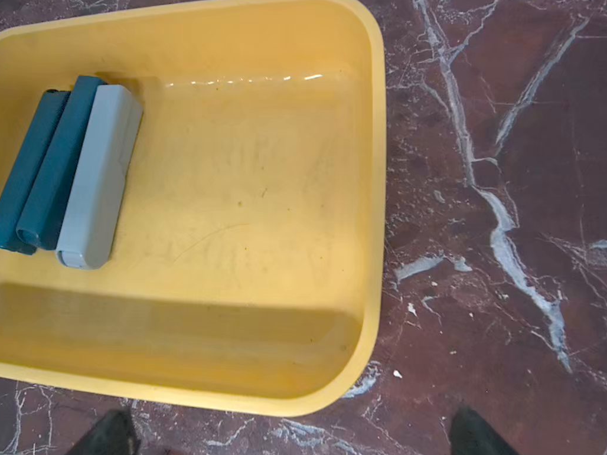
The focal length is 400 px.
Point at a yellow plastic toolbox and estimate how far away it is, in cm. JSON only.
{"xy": [227, 310], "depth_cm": 29.5}
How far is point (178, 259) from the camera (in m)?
0.314
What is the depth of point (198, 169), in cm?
33.2
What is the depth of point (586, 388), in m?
0.234
